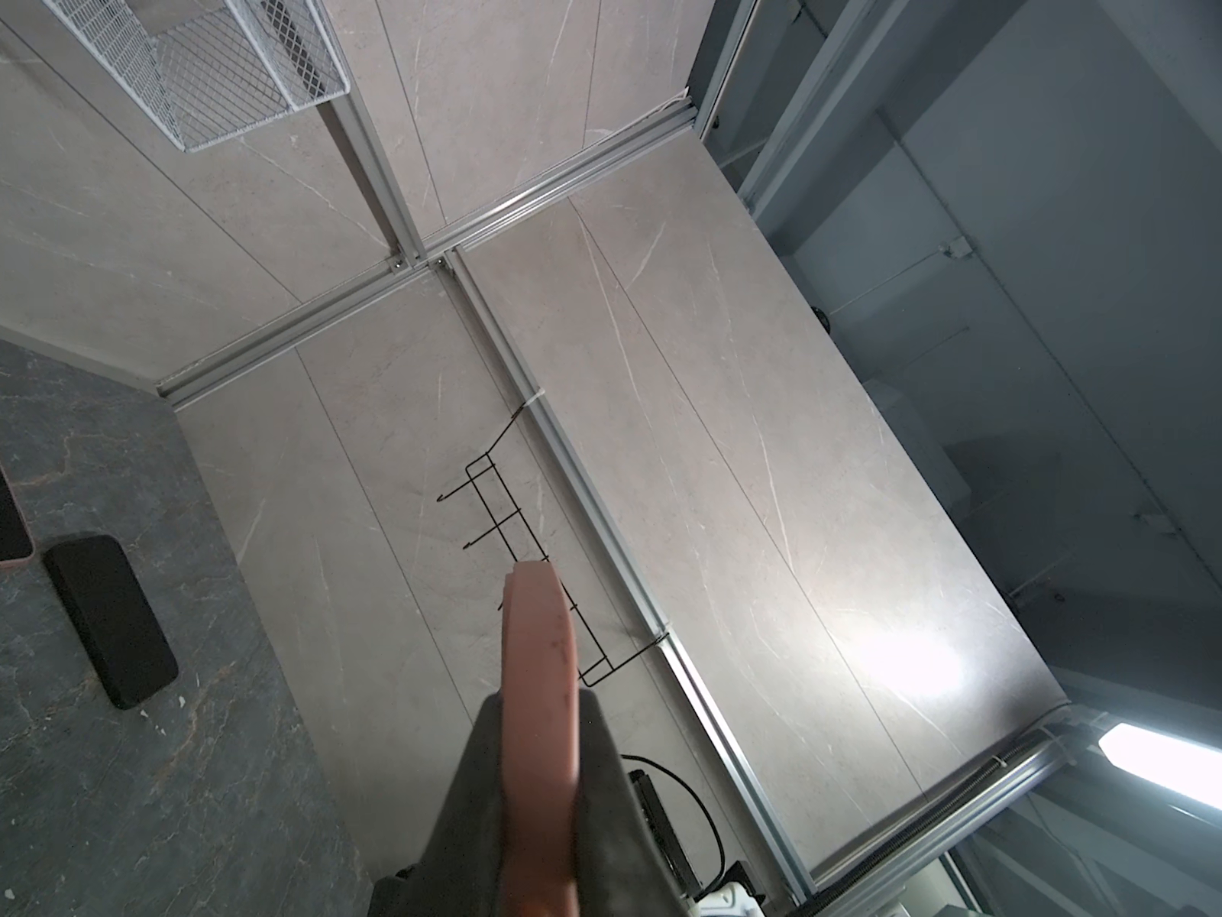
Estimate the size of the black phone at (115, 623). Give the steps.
Actual span ≈ 15.0 cm
Edges: (75, 539), (151, 695)
Apparent span = √((151 − 75)² + (695 − 539)²) = 174 px
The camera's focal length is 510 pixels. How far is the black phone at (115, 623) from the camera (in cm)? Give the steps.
Distance = focal length × actual span / apparent span = 510 × 15.0 / 174 = 44.0 cm
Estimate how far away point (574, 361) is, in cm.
81.9
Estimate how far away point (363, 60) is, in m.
0.514
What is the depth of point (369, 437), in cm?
80.9
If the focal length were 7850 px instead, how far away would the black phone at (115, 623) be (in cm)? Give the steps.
Distance = focal length × actual span / apparent span = 7850 × 15.0 / 174 = 676.7 cm
